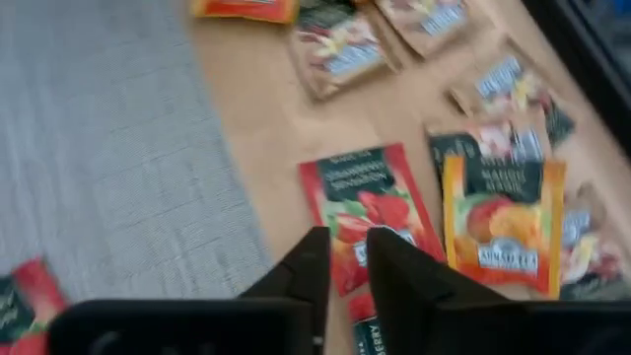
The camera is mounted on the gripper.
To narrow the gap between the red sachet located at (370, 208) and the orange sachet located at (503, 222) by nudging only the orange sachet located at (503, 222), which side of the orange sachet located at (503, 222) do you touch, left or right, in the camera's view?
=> Right
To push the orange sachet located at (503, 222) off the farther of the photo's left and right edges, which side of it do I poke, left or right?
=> Right
